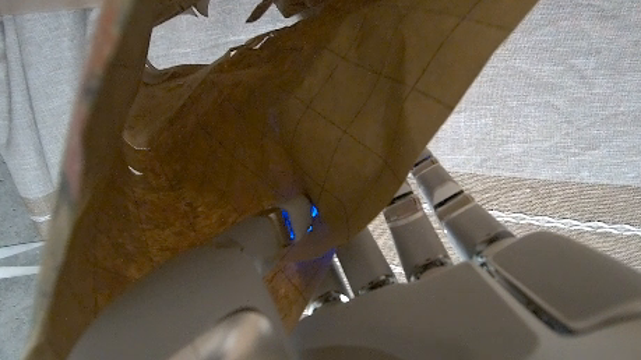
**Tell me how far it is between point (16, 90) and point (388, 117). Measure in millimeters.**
891

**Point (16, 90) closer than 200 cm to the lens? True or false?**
true

